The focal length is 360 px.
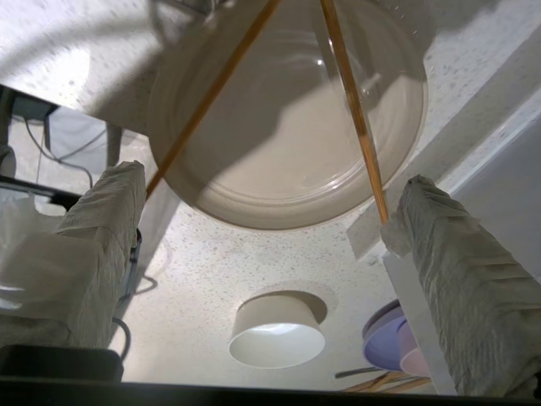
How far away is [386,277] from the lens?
0.438 m

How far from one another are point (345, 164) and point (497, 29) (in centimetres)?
14.2

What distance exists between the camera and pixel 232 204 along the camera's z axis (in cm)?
32.6

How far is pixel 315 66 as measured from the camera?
26.8cm

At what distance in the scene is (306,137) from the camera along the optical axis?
304 millimetres

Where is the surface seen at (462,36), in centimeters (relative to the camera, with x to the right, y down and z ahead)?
(13.7, -11.9, 27.1)

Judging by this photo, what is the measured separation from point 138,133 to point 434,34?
0.767 ft

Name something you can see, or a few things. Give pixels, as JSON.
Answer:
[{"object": "cream-white plate", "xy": [287, 140]}, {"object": "white round cup", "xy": [278, 330]}]

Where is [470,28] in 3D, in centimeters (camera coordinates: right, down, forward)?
(14.1, -12.4, 26.8)

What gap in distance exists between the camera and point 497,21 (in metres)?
0.267

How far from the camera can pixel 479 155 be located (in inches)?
11.41

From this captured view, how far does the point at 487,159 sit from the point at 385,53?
115mm

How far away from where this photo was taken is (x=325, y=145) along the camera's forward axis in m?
0.310

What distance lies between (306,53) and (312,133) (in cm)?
6.5

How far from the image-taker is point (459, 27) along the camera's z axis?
0.267 metres
